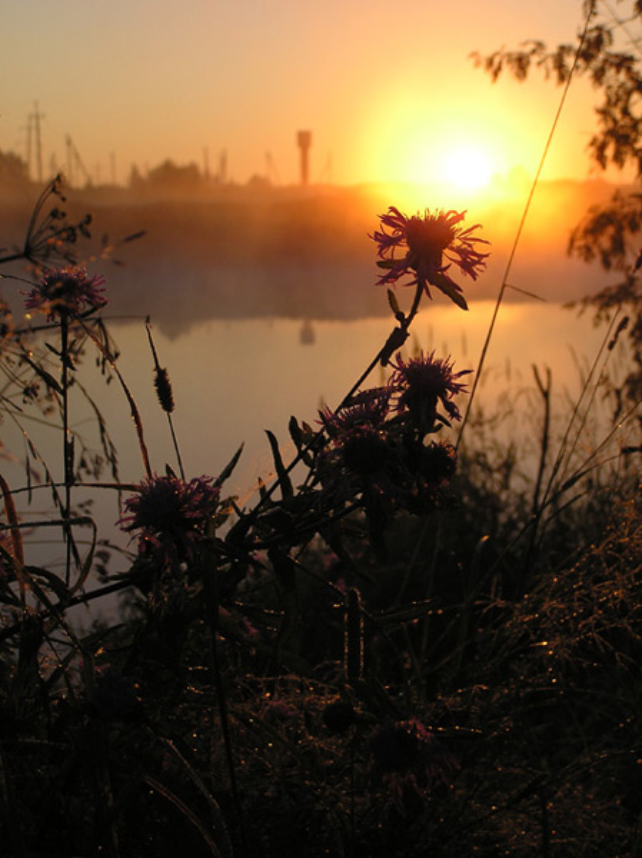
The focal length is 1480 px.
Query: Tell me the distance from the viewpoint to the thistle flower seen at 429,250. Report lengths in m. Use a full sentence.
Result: The thistle flower seen at 429,250 appears at a camera distance of 0.68 m.
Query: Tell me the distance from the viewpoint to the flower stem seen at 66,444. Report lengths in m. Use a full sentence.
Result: The flower stem seen at 66,444 appears at a camera distance of 0.70 m.
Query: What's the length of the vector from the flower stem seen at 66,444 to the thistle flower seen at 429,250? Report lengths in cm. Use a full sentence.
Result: A straight line from the flower stem seen at 66,444 to the thistle flower seen at 429,250 would be 19 cm long.
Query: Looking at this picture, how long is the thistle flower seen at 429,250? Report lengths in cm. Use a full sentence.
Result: Measured along its longest side, the thistle flower seen at 429,250 is about 5 cm.
